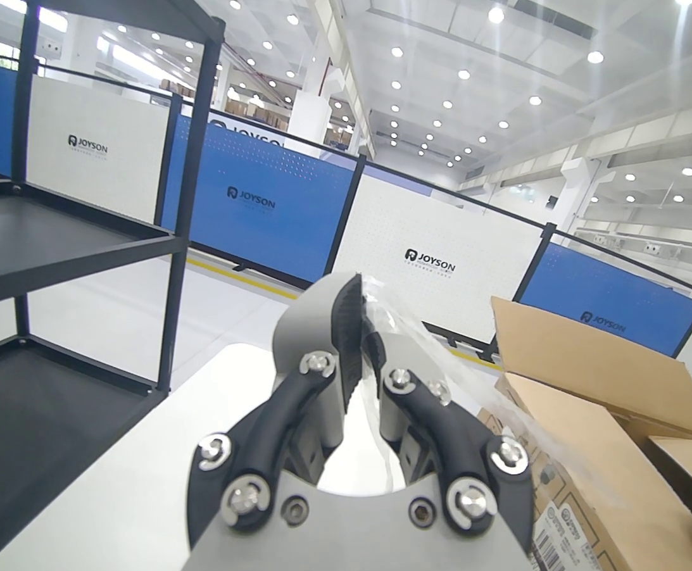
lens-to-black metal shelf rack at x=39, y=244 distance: 0.37 meters
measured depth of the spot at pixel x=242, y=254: 2.56 meters
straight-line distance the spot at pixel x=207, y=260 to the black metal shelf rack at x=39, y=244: 2.40 meters
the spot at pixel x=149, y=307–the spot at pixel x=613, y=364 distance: 1.97 meters
